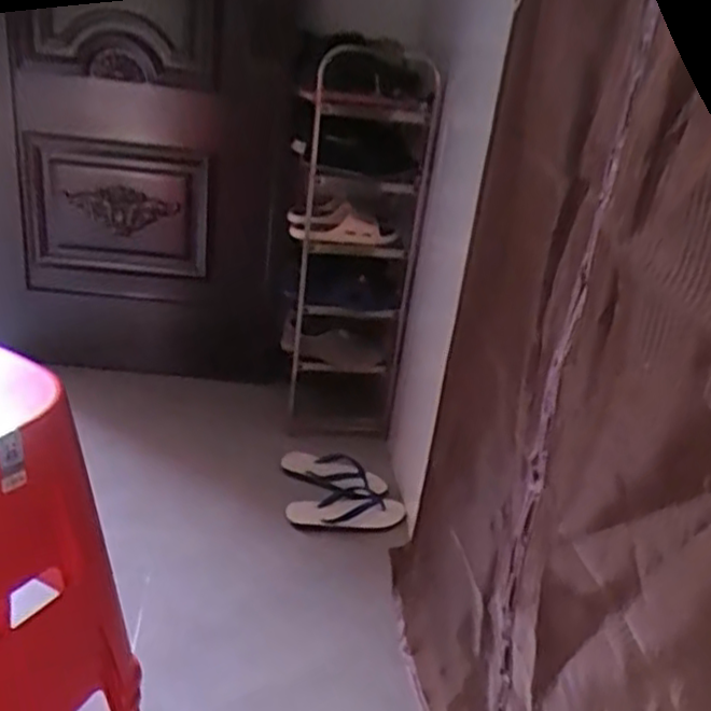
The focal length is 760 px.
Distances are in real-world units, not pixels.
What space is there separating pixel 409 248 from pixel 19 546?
1.16m

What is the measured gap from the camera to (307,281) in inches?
70.73

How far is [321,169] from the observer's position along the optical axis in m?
1.78

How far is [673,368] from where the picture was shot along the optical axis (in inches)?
22.70

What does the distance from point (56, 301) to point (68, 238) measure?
0.573ft

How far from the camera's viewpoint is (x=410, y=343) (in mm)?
1896

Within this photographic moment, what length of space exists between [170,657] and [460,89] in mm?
1261

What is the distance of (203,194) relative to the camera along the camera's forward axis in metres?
1.87

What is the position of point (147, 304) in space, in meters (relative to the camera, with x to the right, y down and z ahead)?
(-0.579, -0.142, 2.120)

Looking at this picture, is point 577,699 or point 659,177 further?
point 577,699

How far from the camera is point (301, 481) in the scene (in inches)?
67.97

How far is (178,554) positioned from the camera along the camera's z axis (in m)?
1.49

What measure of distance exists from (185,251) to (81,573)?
49.90 inches

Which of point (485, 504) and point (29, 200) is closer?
point (485, 504)

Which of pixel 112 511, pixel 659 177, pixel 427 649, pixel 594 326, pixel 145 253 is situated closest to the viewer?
pixel 659 177

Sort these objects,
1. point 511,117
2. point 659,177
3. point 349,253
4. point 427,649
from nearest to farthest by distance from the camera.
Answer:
point 659,177
point 511,117
point 427,649
point 349,253

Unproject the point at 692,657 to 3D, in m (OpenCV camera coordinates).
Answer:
(0.250, 0.225, 0.567)

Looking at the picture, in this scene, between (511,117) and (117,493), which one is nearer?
(511,117)

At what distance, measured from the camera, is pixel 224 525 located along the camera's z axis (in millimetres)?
1599

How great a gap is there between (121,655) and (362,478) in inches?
30.24

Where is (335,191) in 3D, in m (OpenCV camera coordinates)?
(-0.050, -0.410, 1.907)

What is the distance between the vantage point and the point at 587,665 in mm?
746

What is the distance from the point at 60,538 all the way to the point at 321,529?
2.581 ft
